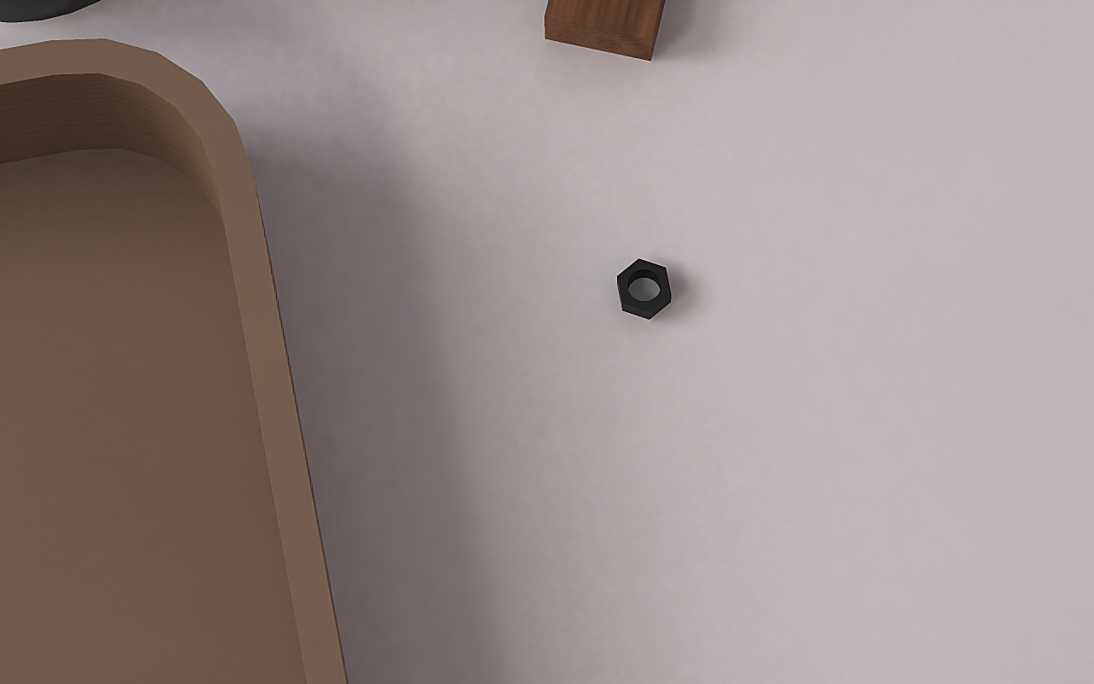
The camera is separated from the nut near (649, 273) by 91.2 cm.
The z-distance from the camera to the spot at pixel (999, 259) is 91.5 cm.
The depth of the spot at pixel (493, 488) is 90.2 cm.
From the viewpoint of this photo, the spot at pixel (667, 182) is 92.1 cm away.
The picture puts the spot at pixel (52, 159) at a depth of 92.1 cm.
The spot at pixel (1067, 545) appears at a camera distance of 89.7 cm.
